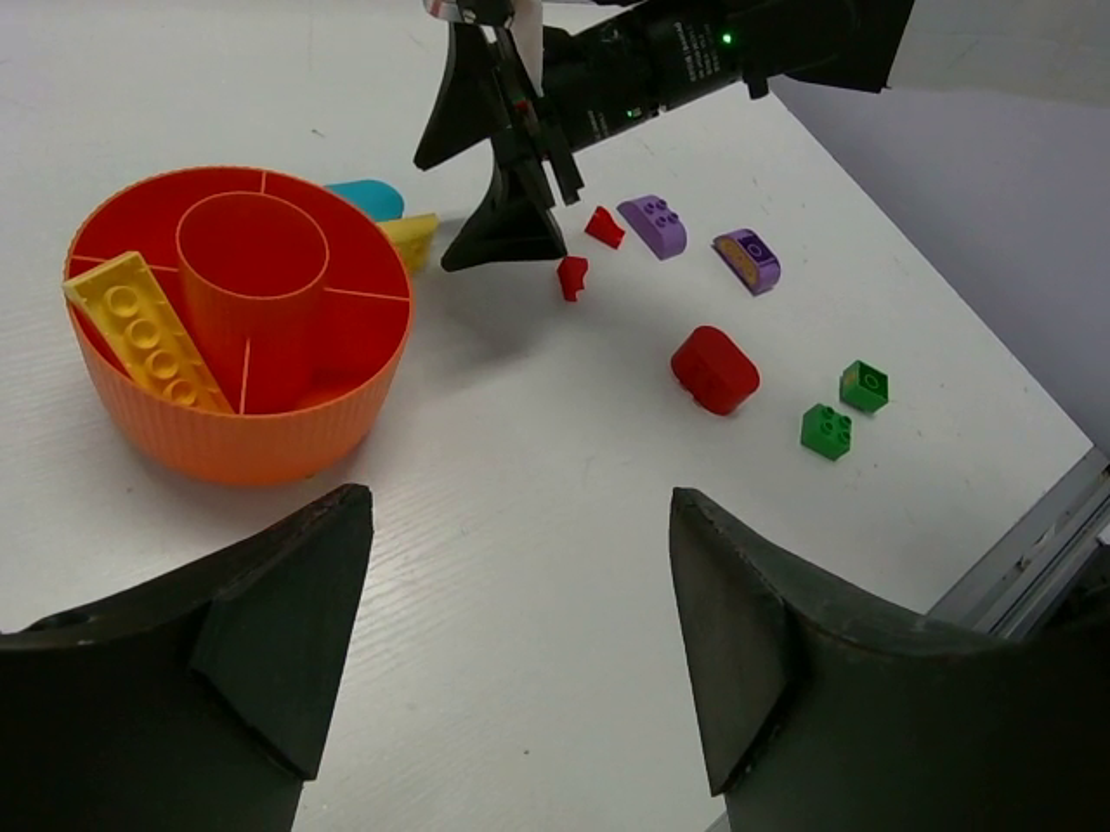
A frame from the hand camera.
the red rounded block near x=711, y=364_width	0.059 m
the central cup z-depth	0.322 m
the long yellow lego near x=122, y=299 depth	0.288 m
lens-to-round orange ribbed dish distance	0.349 m
